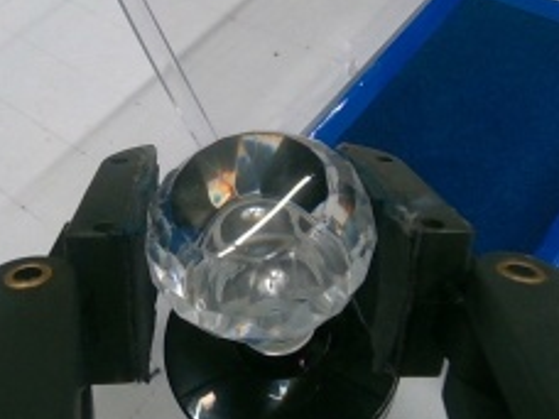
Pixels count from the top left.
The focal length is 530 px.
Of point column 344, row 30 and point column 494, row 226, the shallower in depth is point column 494, row 226.
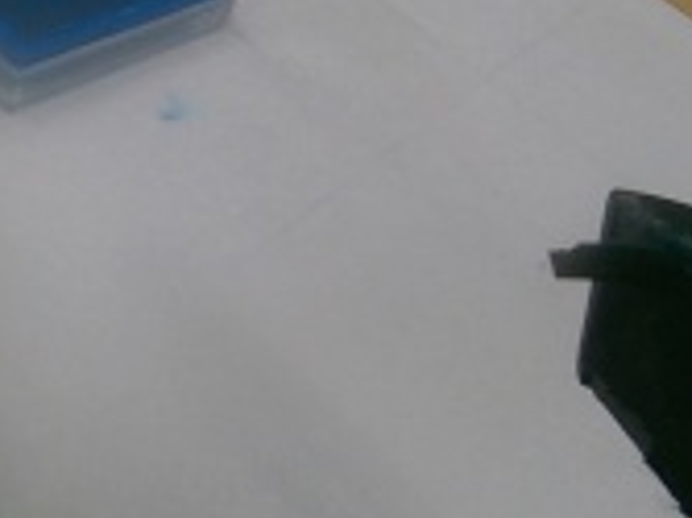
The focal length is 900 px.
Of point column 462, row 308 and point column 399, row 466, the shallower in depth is point column 399, row 466.
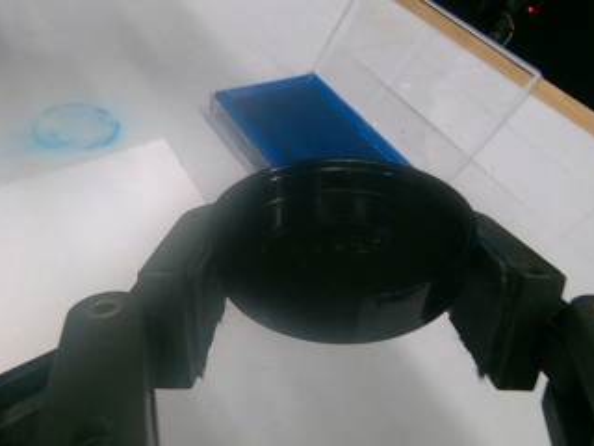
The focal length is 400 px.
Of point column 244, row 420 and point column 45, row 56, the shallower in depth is point column 244, row 420.
